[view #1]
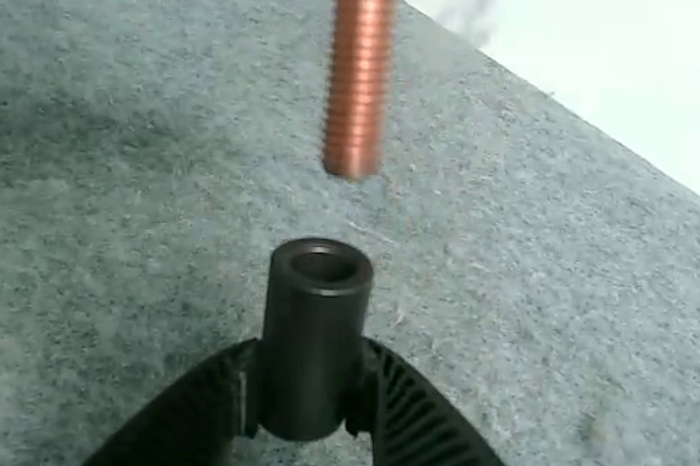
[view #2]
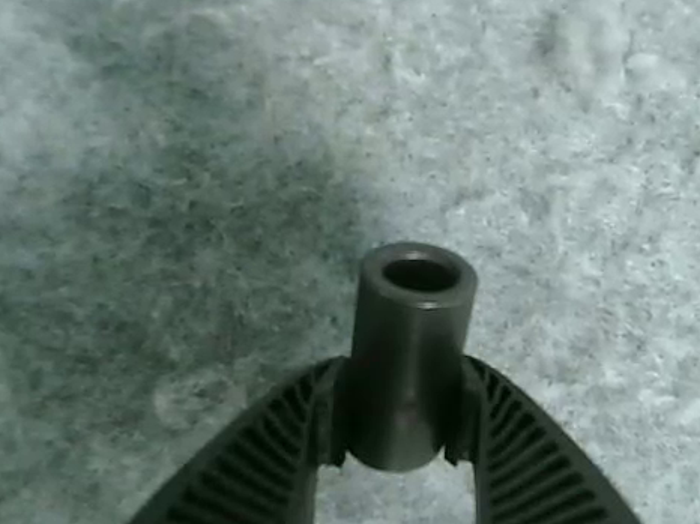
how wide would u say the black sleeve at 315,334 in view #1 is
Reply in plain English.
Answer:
In reality, the black sleeve at 315,334 in view #1 is 20 mm wide.
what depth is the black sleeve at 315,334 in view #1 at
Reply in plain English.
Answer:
Measured from the camera, the black sleeve at 315,334 in view #1 is 113 mm away.
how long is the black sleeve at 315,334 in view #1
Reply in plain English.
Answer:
The maximum extent of the black sleeve at 315,334 in view #1 is roughly 42 mm.
